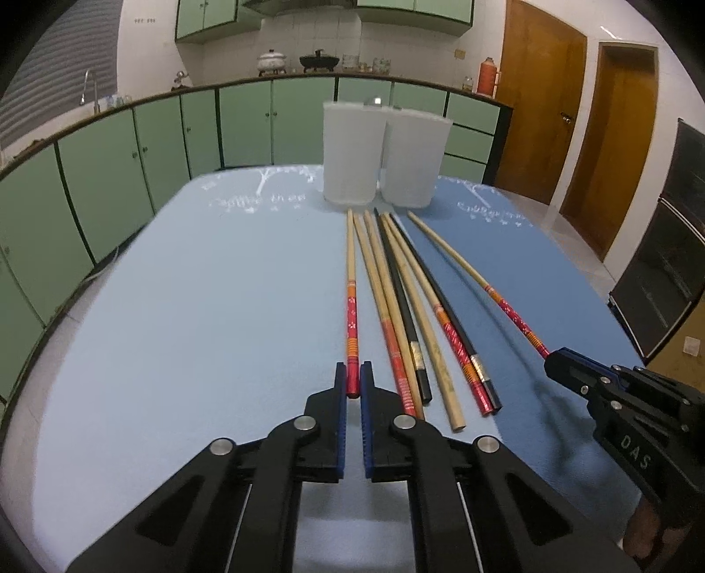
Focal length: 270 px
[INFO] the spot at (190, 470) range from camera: 0.047 m
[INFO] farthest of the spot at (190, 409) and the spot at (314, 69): the spot at (314, 69)
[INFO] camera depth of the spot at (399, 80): 1.298 m
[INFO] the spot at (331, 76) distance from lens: 1.332 m
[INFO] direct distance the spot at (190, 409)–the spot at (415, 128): 0.331 m
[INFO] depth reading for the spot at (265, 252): 0.238 m
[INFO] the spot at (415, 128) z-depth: 0.255 m
